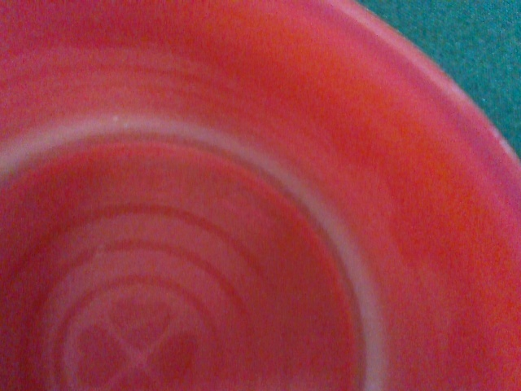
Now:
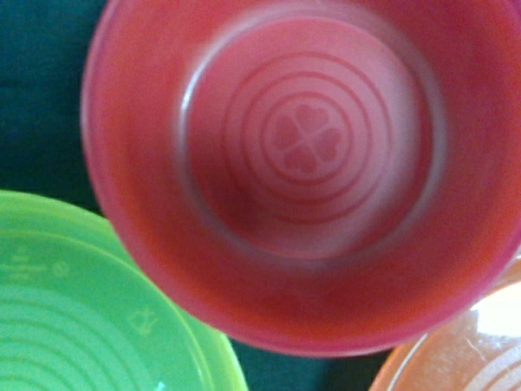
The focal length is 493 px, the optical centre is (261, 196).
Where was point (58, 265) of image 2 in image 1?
out of view
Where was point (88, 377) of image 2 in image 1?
out of view
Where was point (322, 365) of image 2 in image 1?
out of view
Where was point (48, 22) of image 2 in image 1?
out of view
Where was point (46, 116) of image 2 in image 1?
out of view
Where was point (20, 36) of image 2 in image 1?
out of view
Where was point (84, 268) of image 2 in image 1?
out of view
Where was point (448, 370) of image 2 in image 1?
out of view
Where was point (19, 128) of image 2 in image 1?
out of view
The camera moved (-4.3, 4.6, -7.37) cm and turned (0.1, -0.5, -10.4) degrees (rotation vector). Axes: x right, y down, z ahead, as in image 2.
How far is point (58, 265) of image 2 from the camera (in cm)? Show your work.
Match in image 1: out of view, so can't triangulate
Depth ≈ 18.2 cm
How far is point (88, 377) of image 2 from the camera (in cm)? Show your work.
Match in image 1: out of view, so can't triangulate
Depth ≈ 18.3 cm
